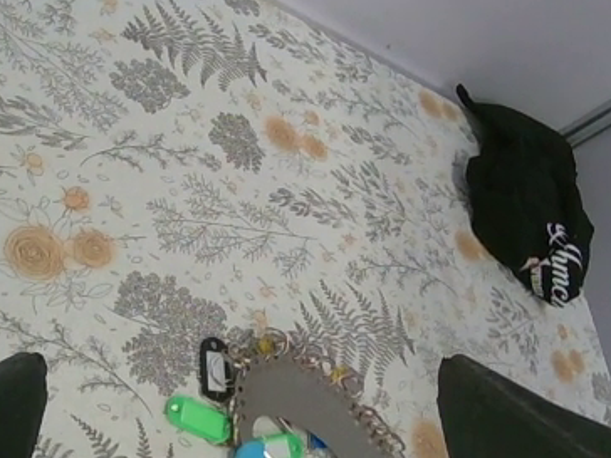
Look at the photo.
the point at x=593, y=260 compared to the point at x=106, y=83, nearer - the point at x=106, y=83
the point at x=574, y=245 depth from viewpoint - 78 centimeters
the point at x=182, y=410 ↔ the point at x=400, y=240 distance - 33 centimeters
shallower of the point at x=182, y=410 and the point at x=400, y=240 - the point at x=182, y=410
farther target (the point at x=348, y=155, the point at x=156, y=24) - the point at x=348, y=155
